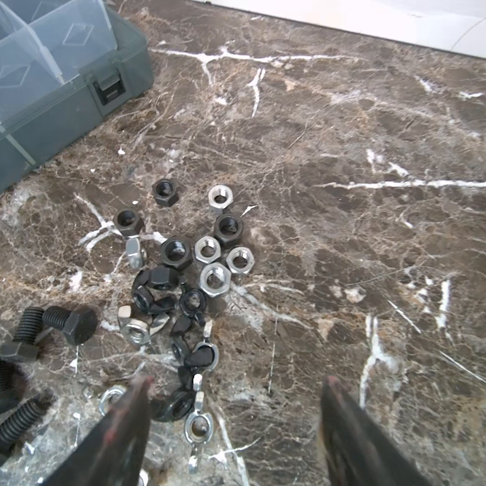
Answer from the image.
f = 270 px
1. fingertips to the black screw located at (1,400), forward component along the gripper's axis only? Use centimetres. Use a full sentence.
The remaining forward travel before the fingers are even with the black screw located at (1,400) is 4.9 centimetres.
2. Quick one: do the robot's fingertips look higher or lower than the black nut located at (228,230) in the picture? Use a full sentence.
In the picture, the robot's fingertips appear lower than the black nut located at (228,230).
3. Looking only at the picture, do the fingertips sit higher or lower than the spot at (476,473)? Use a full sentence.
In the picture, the fingertips appear higher than the spot at (476,473).
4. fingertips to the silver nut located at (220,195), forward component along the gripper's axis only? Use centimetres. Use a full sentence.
The remaining forward travel before the fingers are even with the silver nut located at (220,195) is 17.6 centimetres.
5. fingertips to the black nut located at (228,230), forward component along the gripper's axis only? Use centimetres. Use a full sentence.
The remaining forward travel before the fingers are even with the black nut located at (228,230) is 15.2 centimetres.
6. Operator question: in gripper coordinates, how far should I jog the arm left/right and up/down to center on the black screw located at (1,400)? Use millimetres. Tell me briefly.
Shift 149 millimetres left and 75 millimetres down.
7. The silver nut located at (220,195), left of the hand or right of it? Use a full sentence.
Compared with the jaws, the silver nut located at (220,195) is off to the left.
